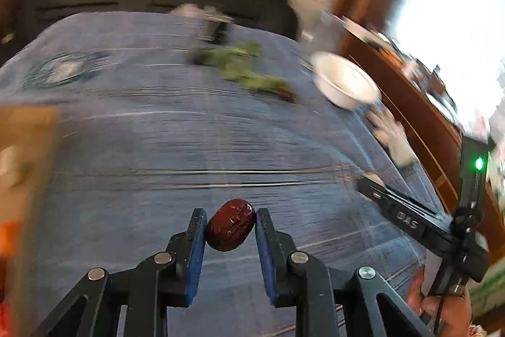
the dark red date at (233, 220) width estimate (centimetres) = 2.0
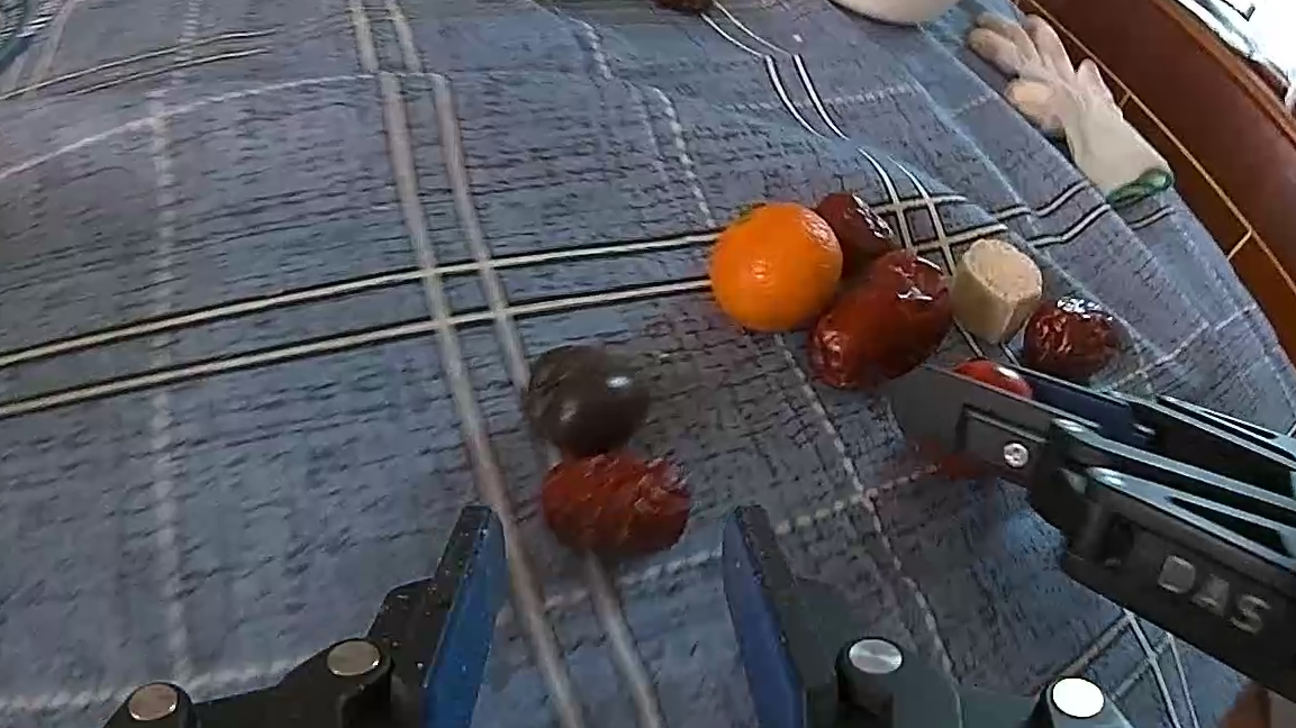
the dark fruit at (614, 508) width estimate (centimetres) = 2.9
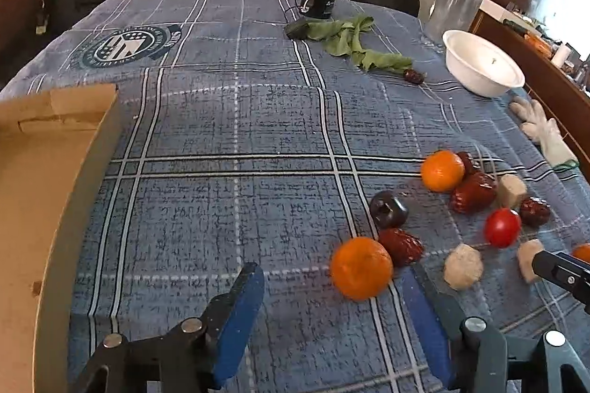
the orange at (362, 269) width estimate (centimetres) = 3.2
